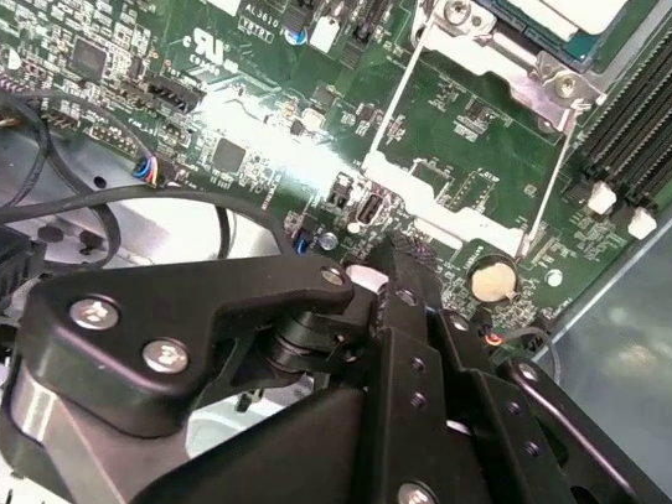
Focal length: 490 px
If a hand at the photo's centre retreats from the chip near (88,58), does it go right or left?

right

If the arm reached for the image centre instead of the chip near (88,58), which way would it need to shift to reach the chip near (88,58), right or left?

left

